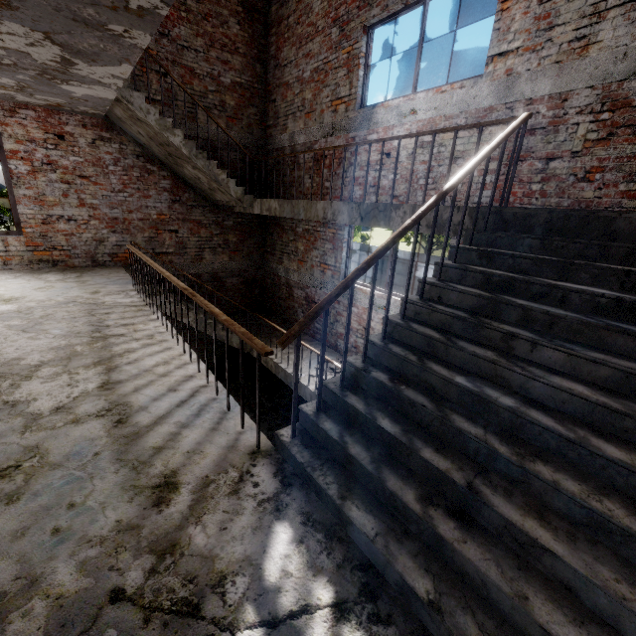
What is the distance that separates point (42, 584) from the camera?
142 cm

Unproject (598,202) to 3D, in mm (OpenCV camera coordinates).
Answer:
(3278, -1352, 3713)

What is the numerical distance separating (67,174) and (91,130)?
109cm

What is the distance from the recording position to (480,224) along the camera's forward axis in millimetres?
3068

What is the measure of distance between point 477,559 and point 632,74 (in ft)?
16.1

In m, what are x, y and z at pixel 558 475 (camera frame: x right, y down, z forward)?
(1.11, 0.73, 1.47)

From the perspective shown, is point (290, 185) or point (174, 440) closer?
point (174, 440)

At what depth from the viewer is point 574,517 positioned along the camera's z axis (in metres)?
1.39

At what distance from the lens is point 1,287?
554cm

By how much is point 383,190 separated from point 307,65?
12.7 ft

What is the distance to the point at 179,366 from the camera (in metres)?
3.36

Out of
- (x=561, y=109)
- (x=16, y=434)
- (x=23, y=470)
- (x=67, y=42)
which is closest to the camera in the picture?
(x=23, y=470)

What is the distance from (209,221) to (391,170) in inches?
209

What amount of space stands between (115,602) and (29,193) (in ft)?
26.9

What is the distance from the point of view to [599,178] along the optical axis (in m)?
3.68

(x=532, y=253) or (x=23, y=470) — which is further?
(x=532, y=253)

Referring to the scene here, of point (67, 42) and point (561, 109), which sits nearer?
point (67, 42)

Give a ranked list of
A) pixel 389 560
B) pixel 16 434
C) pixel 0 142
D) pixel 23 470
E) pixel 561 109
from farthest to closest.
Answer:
pixel 0 142, pixel 561 109, pixel 16 434, pixel 23 470, pixel 389 560

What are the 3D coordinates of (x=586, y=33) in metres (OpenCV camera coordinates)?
(3.03, -3.21, 3.59)

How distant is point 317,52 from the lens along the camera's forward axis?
703 centimetres

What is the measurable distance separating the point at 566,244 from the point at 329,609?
109 inches

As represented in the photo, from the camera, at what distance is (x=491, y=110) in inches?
176

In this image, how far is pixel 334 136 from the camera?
699 cm
